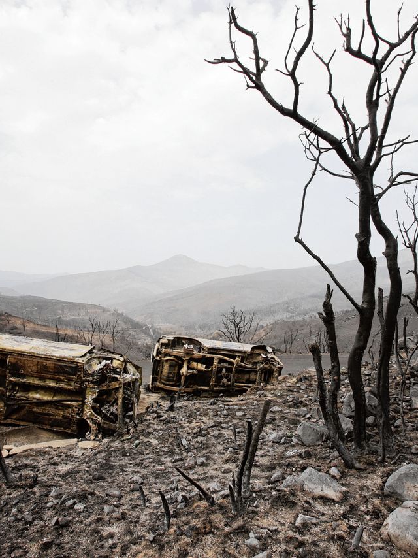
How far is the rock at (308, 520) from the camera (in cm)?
290.0
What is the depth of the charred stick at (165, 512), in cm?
299.0
